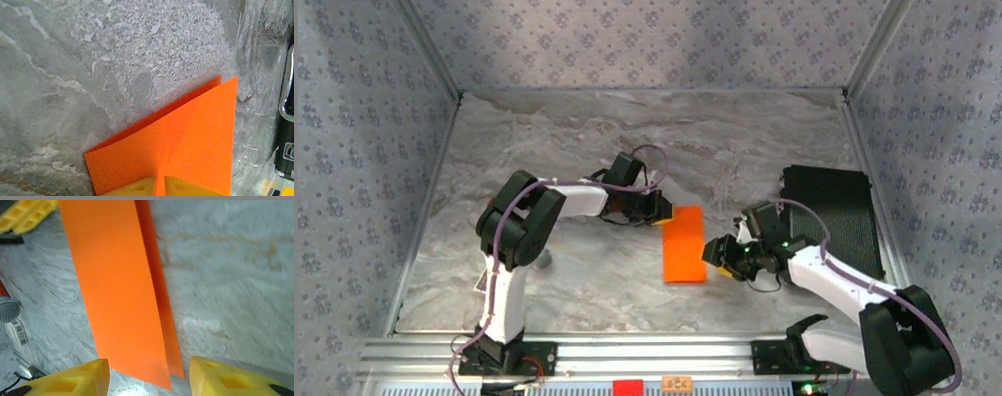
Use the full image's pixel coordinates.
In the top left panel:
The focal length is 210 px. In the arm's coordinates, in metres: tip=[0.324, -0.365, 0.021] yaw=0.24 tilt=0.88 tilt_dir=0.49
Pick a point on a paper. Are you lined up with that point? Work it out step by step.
Paper: at (184, 141)
Where the gripper would land if it went straight down: (148, 182)
Error right in the image: about 0.029 m
Error up in the image: about 0.013 m
Image right, in the arm's axes = (cos(yaw), sin(yaw)) = (cos(0.24), sin(0.24)) = (0.971, 0.238)
Image up, in the arm's axes = (-sin(yaw), cos(yaw)) = (-0.238, 0.971)
Move = error right * image right + error up * image up = 0.029 * (0.971, 0.238) + 0.013 * (-0.238, 0.971) = (0.025, 0.020) m
New position = tip + move = (0.324, -0.365) + (0.025, 0.020) = (0.349, -0.345) m
Length of the move = sqrt(0.025^2 + 0.020^2) = 0.032 m
Lined up (within 0.02 m)? 0.032 >= 0.02, so no
